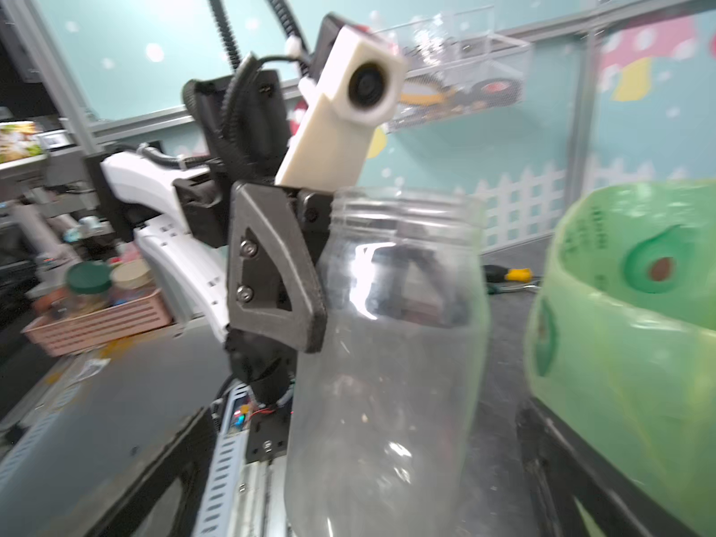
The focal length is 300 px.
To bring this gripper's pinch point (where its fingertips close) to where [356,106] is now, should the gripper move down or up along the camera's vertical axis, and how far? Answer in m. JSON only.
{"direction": "up", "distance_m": 0.123}

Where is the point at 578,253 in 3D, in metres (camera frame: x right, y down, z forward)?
(0.180, -0.012, 0.245)

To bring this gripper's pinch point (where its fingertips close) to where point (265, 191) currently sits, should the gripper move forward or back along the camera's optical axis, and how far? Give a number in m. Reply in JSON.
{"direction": "forward", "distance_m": 0.039}

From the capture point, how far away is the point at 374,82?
144 mm

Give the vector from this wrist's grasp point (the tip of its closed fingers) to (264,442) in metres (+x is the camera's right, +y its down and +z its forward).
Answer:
(-0.133, 0.181, 0.334)

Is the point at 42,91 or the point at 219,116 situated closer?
the point at 219,116

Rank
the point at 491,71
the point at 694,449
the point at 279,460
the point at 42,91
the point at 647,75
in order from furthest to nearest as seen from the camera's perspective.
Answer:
the point at 42,91 > the point at 647,75 > the point at 491,71 > the point at 279,460 > the point at 694,449

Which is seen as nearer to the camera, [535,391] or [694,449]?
[694,449]

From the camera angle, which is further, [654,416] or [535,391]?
[535,391]

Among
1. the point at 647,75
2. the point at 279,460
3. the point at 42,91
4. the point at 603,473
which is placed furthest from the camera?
the point at 42,91

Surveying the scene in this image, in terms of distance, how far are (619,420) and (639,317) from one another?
0.069 meters

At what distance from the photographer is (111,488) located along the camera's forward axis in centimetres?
6.6

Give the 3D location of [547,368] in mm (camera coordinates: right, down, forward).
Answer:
(144, 70, 229)

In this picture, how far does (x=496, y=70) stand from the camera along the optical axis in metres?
0.508

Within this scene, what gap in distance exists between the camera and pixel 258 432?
0.445 m

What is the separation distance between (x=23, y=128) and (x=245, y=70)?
31.53 inches

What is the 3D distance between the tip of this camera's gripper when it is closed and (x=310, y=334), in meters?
0.034

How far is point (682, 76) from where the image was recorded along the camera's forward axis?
512mm

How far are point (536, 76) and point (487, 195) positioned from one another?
25.4 cm

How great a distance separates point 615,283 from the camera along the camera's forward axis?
29.1cm

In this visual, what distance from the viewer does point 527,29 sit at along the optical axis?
592 millimetres

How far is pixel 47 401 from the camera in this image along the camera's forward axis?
594 mm

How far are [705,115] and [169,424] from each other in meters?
1.009

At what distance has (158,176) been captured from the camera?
348 millimetres

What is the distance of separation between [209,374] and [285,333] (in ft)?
1.777

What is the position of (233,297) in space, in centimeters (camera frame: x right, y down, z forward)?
(-6.0, 1.3, 14.7)

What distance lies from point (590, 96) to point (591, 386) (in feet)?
2.436
